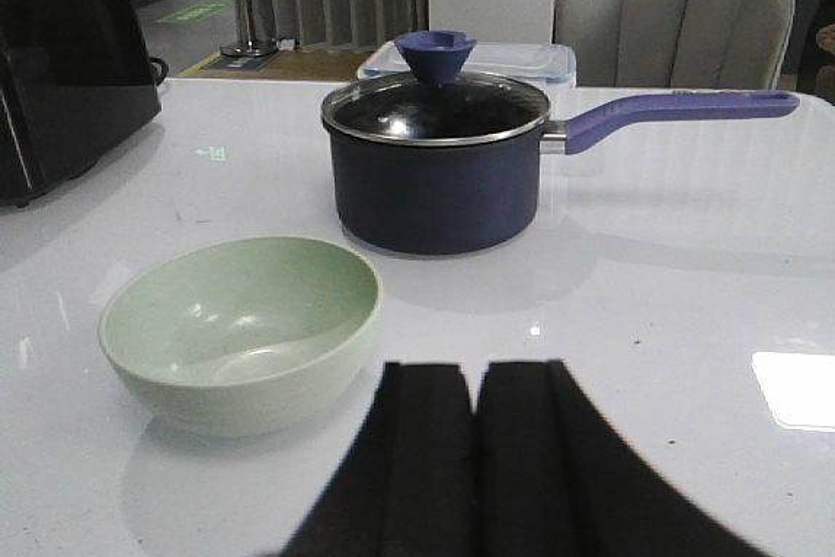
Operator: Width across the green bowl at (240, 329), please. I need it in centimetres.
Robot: 12.9 centimetres.
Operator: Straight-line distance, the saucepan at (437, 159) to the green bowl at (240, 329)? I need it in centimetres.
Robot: 16.7 centimetres.
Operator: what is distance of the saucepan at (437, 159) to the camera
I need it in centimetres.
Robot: 48.2 centimetres.
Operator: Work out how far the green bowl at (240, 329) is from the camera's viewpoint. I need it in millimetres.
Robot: 447 millimetres.
